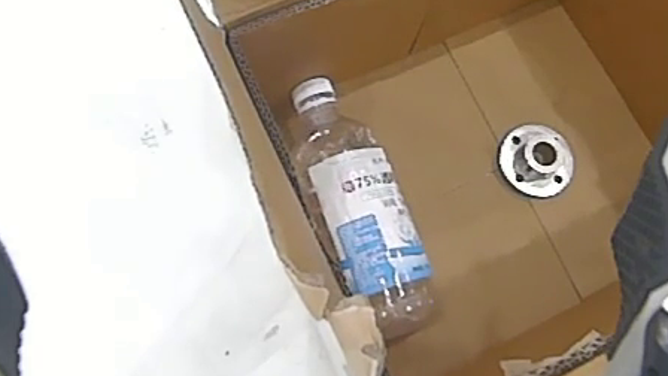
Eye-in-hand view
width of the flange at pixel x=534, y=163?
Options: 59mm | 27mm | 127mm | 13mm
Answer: 59mm
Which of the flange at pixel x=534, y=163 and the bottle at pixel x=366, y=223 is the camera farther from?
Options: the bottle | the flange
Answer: the flange
